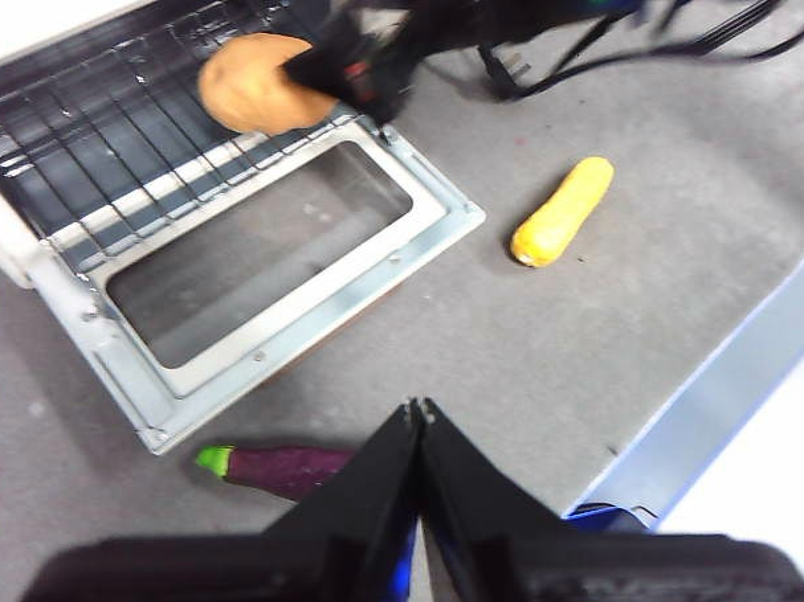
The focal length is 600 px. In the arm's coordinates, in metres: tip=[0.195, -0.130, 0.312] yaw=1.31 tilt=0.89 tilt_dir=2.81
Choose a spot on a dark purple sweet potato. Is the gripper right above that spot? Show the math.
Dark purple sweet potato: pixel (286, 467)
Going straight down, the gripper lands at: (384, 582)
Offset right in the picture ≈ -0.064 m
Offset up in the picture ≈ 0.063 m
Picture right, in the arm's axes = (cos(yaw), sin(yaw)) = (cos(1.31), sin(1.31)) = (0.258, 0.966)
Picture up, in the arm's axes = (-sin(yaw), cos(yaw)) = (-0.966, 0.258)
Move = offset right * picture right + offset up * picture up = -0.064 * (0.258, 0.966) + 0.063 * (-0.966, 0.258) = (-0.077, -0.046) m
New position = tip + move = (0.195, -0.130) + (-0.077, -0.046) = (0.118, -0.176) m
Distance to move = sqrt((-0.077)^2 + (-0.046)^2) = 0.090 m
Lined up (within 0.02 m)? 0.090 >= 0.02, so no
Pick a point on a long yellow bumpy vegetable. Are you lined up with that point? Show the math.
Long yellow bumpy vegetable: pixel (560, 213)
Going straight down, the gripper lands at: (384, 582)
Offset right in the picture ≈ 0.139 m
Offset up in the picture ≈ 0.273 m
Picture right, in the arm's axes = (cos(yaw), sin(yaw)) = (cos(1.31), sin(1.31)) = (0.258, 0.966)
Picture up, in the arm's axes = (-sin(yaw), cos(yaw)) = (-0.966, 0.258)
Move = offset right * picture right + offset up * picture up = 0.139 * (0.258, 0.966) + 0.273 * (-0.966, 0.258) = (-0.228, 0.205) m
New position = tip + move = (0.195, -0.130) + (-0.228, 0.205) = (-0.033, 0.075) m
Distance to move = sqrt((-0.228)^2 + 0.205^2) = 0.307 m
Lined up (within 0.02 m)? 0.307 >= 0.02, so no
